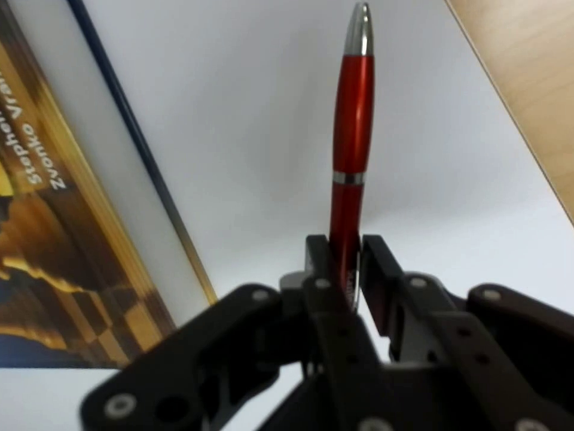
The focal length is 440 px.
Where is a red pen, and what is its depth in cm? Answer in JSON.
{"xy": [354, 114], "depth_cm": 14.0}
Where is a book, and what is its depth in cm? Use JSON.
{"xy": [15, 209], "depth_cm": 20.1}
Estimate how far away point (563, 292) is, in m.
0.19
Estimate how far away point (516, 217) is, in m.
0.18
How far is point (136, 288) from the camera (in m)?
0.21
